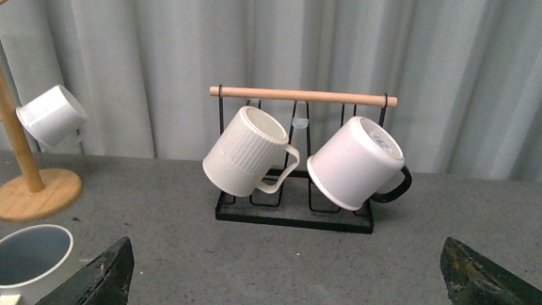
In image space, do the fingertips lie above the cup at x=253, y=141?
no
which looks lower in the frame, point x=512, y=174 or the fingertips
the fingertips
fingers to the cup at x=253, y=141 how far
361 millimeters
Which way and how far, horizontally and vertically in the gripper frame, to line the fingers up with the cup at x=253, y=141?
left by 4 millimeters; down by 138 millimeters
